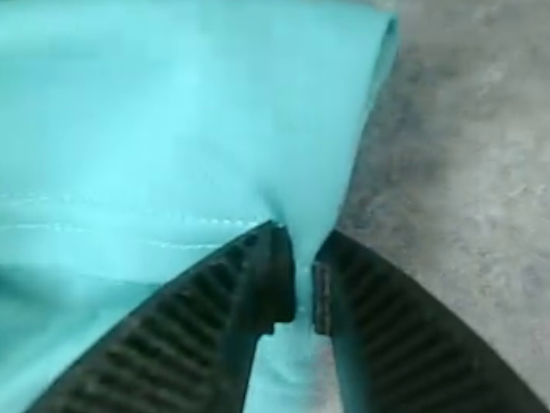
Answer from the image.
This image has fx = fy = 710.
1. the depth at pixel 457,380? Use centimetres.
9.4 cm.
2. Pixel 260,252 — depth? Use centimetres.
12.4 cm.
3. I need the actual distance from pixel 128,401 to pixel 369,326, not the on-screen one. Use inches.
1.4 in.
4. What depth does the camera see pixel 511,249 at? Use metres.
0.171 m.
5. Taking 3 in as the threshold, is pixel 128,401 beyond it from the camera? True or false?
True.
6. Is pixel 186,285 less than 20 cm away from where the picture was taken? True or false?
True.
